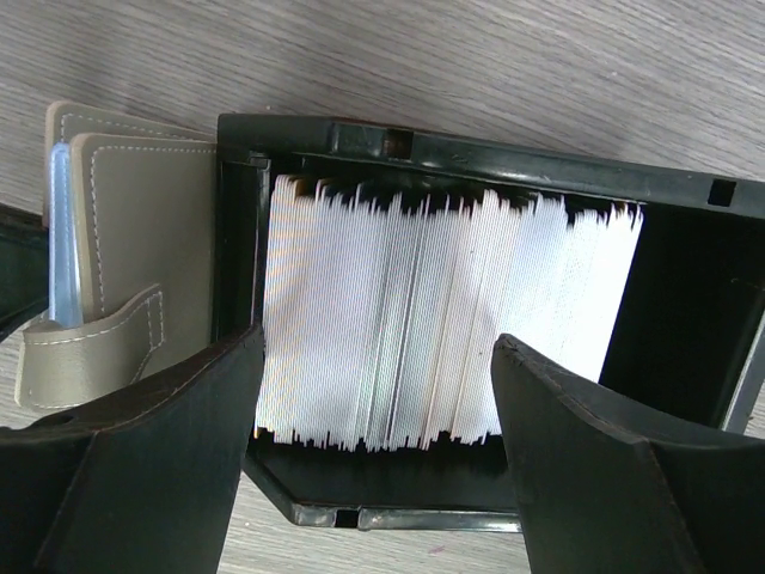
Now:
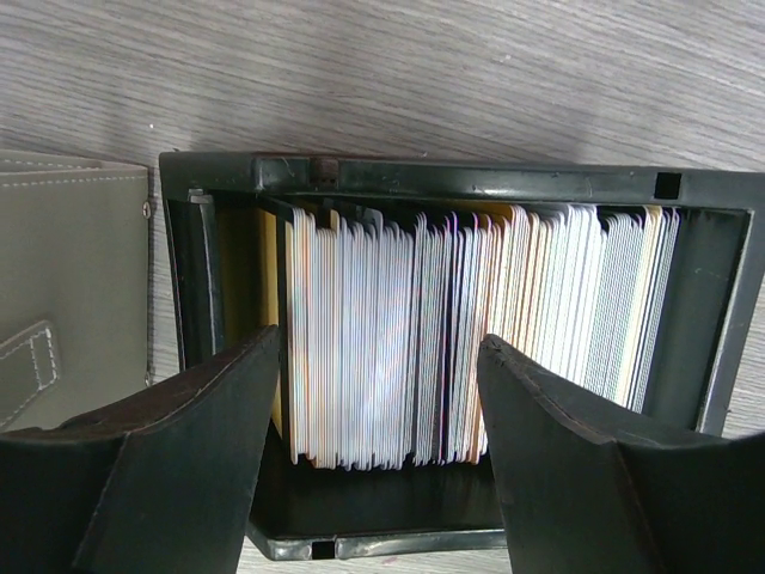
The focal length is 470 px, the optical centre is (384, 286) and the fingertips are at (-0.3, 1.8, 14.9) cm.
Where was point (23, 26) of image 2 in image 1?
[158, 1]
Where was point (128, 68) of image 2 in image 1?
[252, 49]
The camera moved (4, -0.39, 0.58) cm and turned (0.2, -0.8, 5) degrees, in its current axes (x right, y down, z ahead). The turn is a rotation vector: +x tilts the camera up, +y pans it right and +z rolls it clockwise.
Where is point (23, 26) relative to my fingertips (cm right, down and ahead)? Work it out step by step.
In image 1: (158, 1)
Lens distortion: small
Without the rotation = (158, 1) rotated by (-0.2, 0.8, -5) degrees = (143, 25)
Disparity in x = 143 - 23 = 120 px
Pixels from centre = 143 - 384 = -241 px
Depth = (focal length * move right - pixels from centre * move ahead) / disparity = (470 * 4 - (-241) * 0.58) / 120 = (1880 - (-139.78)) / 120 = 2019.78 / 120 = 16.8 cm
Right of the camera = (x - centre x) * depth / focal length = (23 - 384) * 16.8 / 470 = -12.9 cm
Down from the camera = (y - centre y) * depth / focal length = (26 - 286) * 16.8 / 470 = -9.3 cm
From the fingertips = (right, down, depth) - fingertips = (-12.9, -9.3, 16.8) - (-0.3, 1.8, 14.9) = (-12.6, -11.1, 1.9) cm
Between the fingers? no
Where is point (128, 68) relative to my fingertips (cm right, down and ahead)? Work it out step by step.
In image 1: (252, 49)
Lens distortion: small
Without the rotation = (252, 49) rotated by (-0.2, 0.8, -5) degrees = (239, 64)
Disparity in x = 239 - 128 = 111 px
Pixels from centre = 239 - 384 = -145 px
Depth = (focal length * move right - pixels from centre * move ahead) / disparity = (470 * 4 - (-145) * 0.58) / 111 = (1880 - (-84.1)) / 111 = 1964.1 / 111 = 17.7 cm
Right of the camera ≈ -9.8 cm
Down from the camera ≈ -8.3 cm
From the fingertips = (right, down, depth) - fingertips = (-9.8, -8.3, 17.7) - (-0.3, 1.8, 14.9) = (-9.5, -10.1, 2.8) cm
Between the fingers? no
